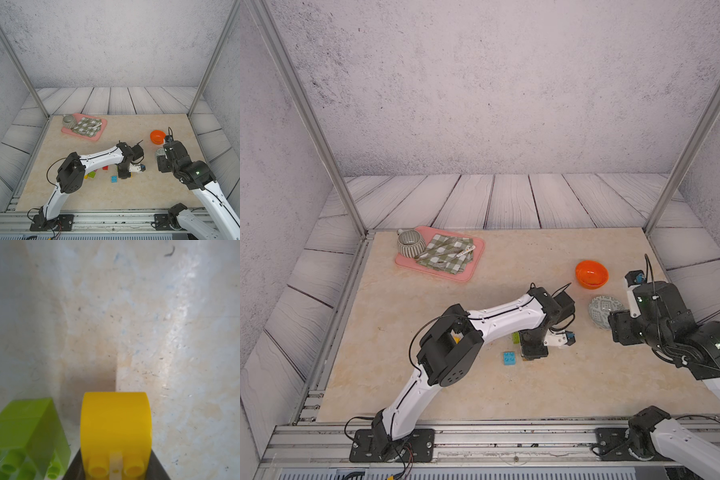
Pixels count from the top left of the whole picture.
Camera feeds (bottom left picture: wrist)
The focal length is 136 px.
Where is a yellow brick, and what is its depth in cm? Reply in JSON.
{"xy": [116, 426], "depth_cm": 6.8}
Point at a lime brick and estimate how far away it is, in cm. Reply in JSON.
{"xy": [21, 430], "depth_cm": 7.8}
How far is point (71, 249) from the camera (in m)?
0.062
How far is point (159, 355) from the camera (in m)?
0.087
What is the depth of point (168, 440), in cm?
12.6
